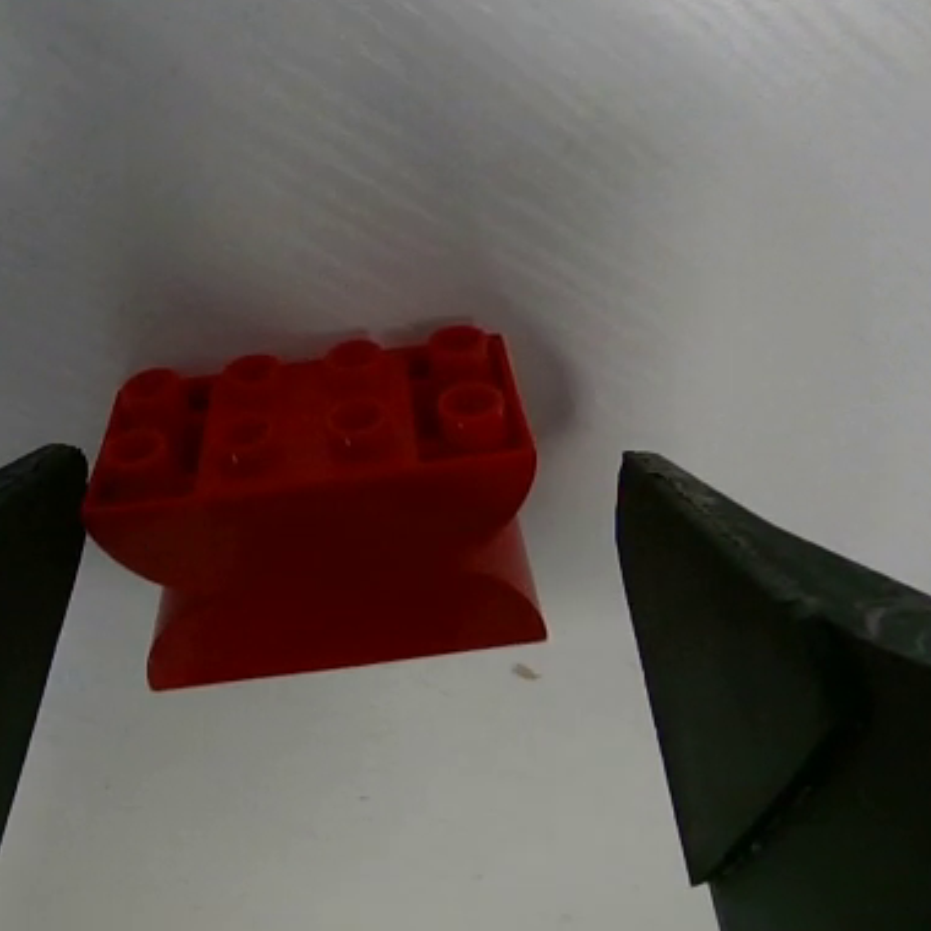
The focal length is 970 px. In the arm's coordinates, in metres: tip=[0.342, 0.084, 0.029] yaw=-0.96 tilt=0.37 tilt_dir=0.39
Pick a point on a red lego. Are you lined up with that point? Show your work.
Red lego: pixel (329, 503)
Going straight down, the gripper lands at: (346, 472)
Gap right in the picture ≈ -0.003 m
Gap up in the picture ≈ 0.007 m (as if seen from straight overhead; perspective puts the point's pixel below the landing spot)
Picture right, in the arm's axes = (cos(yaw), sin(yaw)) = (cos(-0.96), sin(-0.96)) = (0.574, -0.819)
Picture up, in the arm's axes = (-sin(yaw), cos(yaw)) = (0.819, 0.574)
Move = gap right × picture right + gap up × picture up = -0.003 × (0.574, -0.819) + 0.007 × (0.819, 0.574) = (0.004, 0.006) m
New position = tip + move = (0.342, 0.084) + (0.004, 0.006) = (0.346, 0.090) m
Length of the move = √(0.004² + 0.006²) = 0.007 m
Lined up (within 0.02 m)? 0.007 < 0.02, so yes
